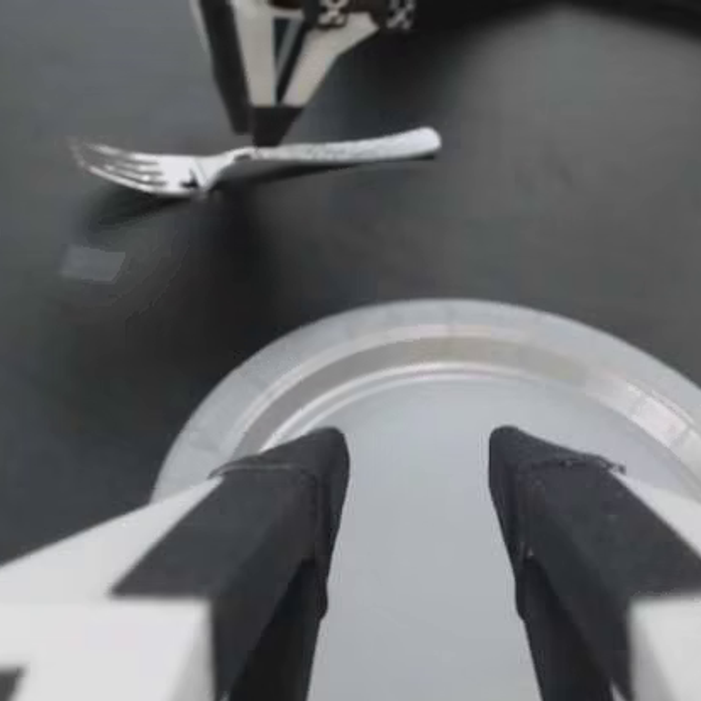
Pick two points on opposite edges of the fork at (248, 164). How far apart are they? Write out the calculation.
Real size ≈ 16.1 cm
Opposite edges: (87, 170), (414, 159)
Apparent size = sqrt((414 - 87)^2 + (170 - 159)^2) = 327 px
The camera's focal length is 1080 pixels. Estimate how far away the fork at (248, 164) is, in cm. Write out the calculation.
Distance from the camera = focal length * real size / apparent size = 1080 * 16.1 / 327 = 53.2 cm
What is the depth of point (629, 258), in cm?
54.1
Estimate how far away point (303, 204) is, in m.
0.516
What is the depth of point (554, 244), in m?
0.535
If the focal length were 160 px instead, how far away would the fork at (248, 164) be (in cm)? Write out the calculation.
Distance from the camera = focal length * real size / apparent size = 160 * 16.1 / 327 = 7.9 cm
